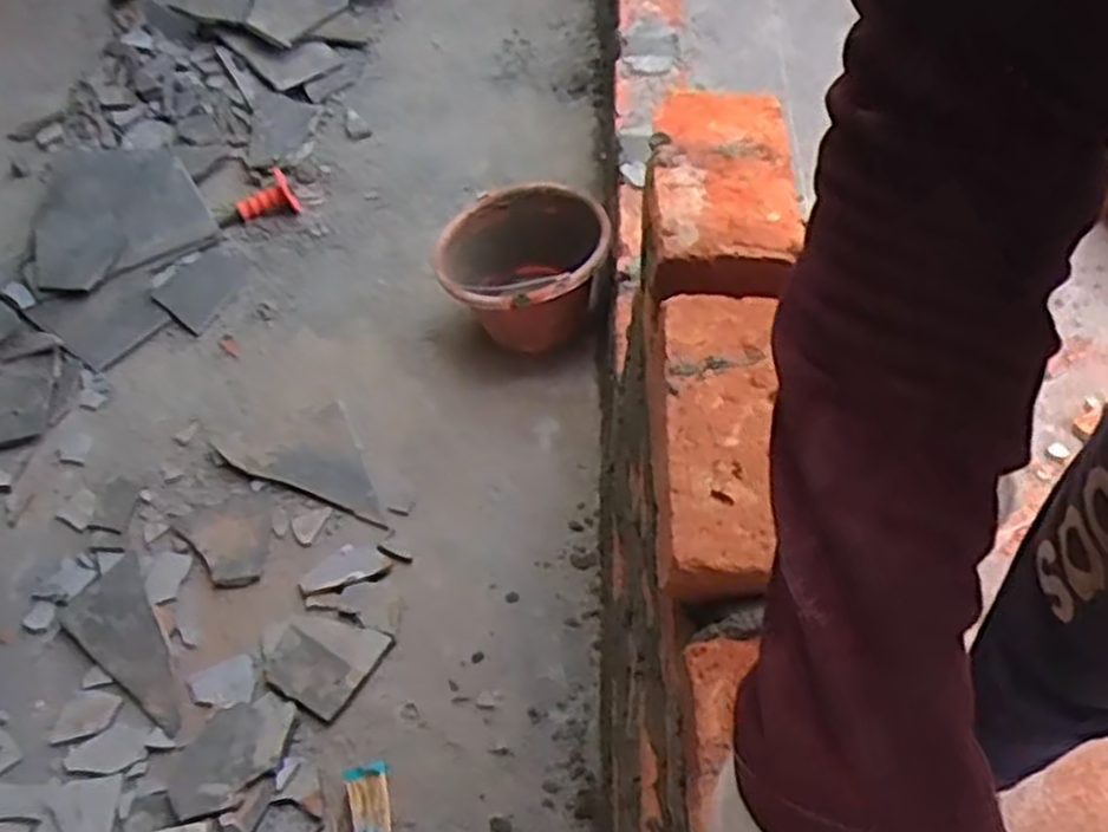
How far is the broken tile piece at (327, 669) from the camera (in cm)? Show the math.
Endpoints: (268, 626), (358, 690)
True size ~ 13.4 cm
Size in the image = sqrt((358 - 268)**2 + (690 - 626)**2) = 110 px
Focal length ~ 920 px
Depth = focal length * true size / size in the image = 920 * 13.4 / 110 = 112.1 cm
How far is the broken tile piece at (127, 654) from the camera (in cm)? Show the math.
Endpoints: (70, 600), (180, 727)
True size ~ 20.4 cm
Size in the image = sqrt((180 - 70)**2 + (727 - 600)**2) = 168 px
Depth = focal length * true size / size in the image = 920 * 20.4 / 168 = 111.7 cm
